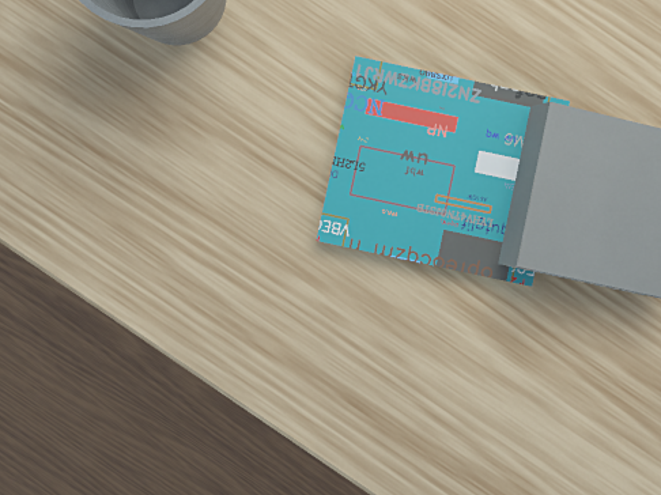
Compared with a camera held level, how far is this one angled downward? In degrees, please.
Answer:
About 90 degrees
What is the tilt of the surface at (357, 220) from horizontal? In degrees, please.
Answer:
About 0 degrees
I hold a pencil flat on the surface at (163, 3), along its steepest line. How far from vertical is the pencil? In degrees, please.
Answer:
About 90 degrees
